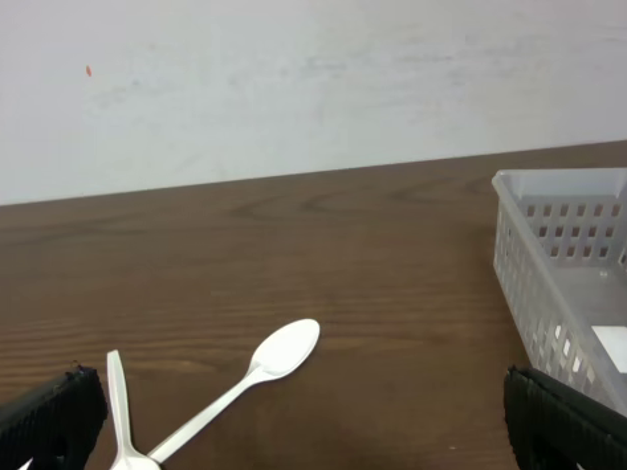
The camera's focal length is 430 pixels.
The arm's lateral step to align the jaws with the white basket near 606,262 is 27.1 cm right.
The white utensil near 283,352 lies ahead of the gripper tips, along the gripper axis, by 17.6 cm.
In the photo, the white utensil near 283,352 is found to the left of the gripper.
